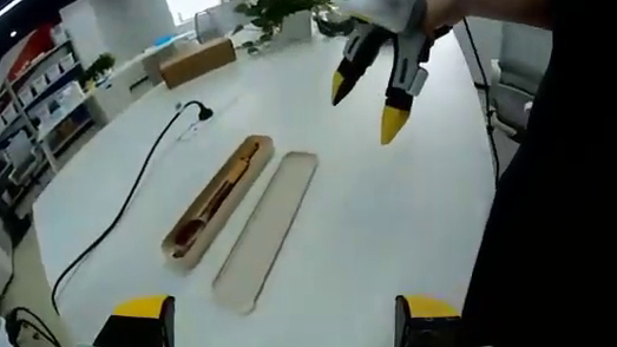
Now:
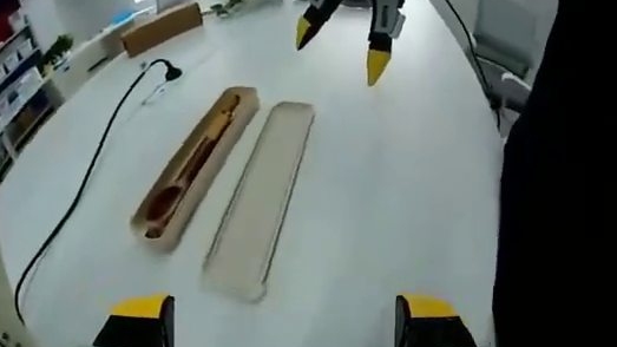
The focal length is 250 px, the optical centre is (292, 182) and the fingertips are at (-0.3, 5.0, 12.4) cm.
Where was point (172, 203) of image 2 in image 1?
[195, 233]
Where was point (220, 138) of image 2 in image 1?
[237, 181]
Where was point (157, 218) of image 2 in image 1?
[183, 243]
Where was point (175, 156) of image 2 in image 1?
[200, 194]
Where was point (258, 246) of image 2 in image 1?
[257, 269]
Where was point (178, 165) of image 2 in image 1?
[202, 203]
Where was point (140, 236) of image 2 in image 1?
[169, 256]
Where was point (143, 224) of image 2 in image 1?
[171, 247]
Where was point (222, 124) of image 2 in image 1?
[240, 169]
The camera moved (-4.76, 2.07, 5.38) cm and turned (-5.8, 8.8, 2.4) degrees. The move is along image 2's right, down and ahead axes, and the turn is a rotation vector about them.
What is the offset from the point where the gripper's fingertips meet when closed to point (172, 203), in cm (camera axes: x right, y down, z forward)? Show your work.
In image 1: (195, 233)
Lens distortion: small
With the camera's turn undone = (195, 233) rotated by (5.8, -8.8, -2.4) degrees = (152, 215)
Disparity in x = 152 - 172 = -20 px
Pixels from centre = 152 - 292 = -140 px
Depth = (focal length * move right - pixels from centre * move ahead) / disparity = (250 * (-4.76) - (-140) * 5.38) / (-20) = (-1190 - (-753.2)) / (-20) = -436.8 / (-20) = 21.8 cm
Right of the camera: about -11.3 cm
Down from the camera: about 2.0 cm
From the fingertips = (right, down, depth) - fingertips = (-11.3, 2.0, 21.8) - (-0.3, 5.0, 12.4) = (-11.0, -3.0, 9.4) cm
Between the fingers? no
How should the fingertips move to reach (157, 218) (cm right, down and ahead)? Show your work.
In image 1: (183, 243)
Lens distortion: too large to triangulate
Estimated depth: about 21.5 cm
Right of the camera: about -13.0 cm
Down from the camera: about 3.5 cm
From the fingertips = (right, down, depth) - fingertips = (-13.0, 3.5, 21.5) - (-0.3, 5.0, 12.4) = (-12.7, -1.5, 9.1) cm
Between the fingers? no
